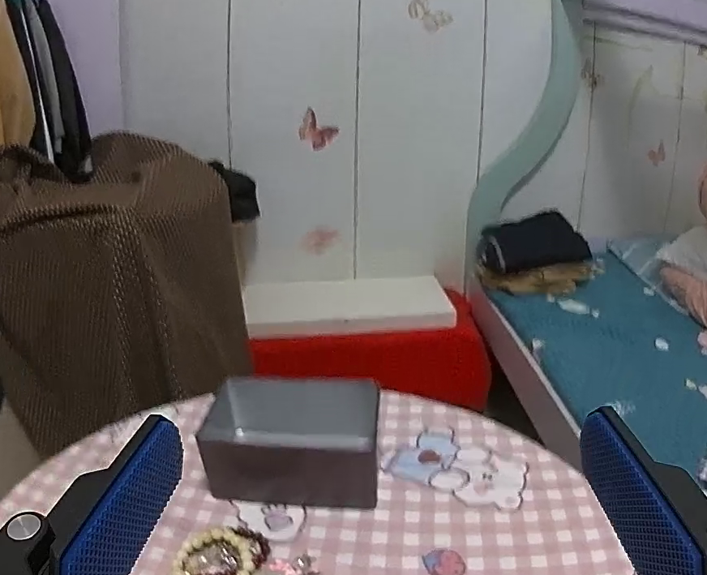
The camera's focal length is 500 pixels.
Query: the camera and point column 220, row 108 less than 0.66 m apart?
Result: No.
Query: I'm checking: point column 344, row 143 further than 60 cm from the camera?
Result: Yes.
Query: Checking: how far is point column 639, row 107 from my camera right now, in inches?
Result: Somewhere near 59.8 in.
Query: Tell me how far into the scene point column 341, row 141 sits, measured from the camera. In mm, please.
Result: I'd estimate 1550 mm.
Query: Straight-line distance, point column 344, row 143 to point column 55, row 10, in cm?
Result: Estimated: 107.0 cm.
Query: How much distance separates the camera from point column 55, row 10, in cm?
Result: Approximately 120.1 cm.
